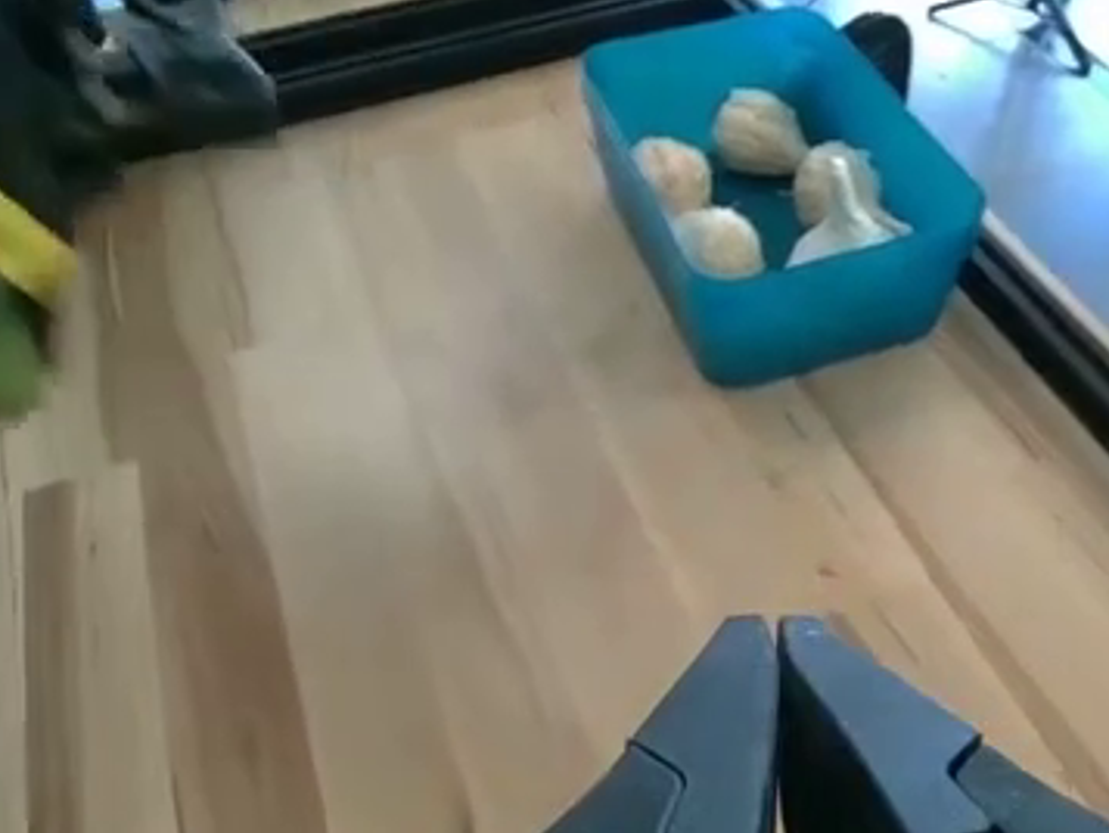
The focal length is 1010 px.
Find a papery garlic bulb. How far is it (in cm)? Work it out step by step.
Pixel: (759, 141)
Opposite edges: (714, 124), (802, 142)
Size in pixels = √((802 - 714)² + (142 - 124)²) = 90 px
Actual size ≈ 4.5 cm
Distance = focal length · actual size / size in pixels = 1010 · 4.5 / 90 = 50.5 cm
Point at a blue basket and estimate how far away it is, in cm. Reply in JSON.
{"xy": [781, 324], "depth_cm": 39.9}
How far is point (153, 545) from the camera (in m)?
0.383
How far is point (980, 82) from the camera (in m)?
2.186
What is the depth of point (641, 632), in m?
0.357
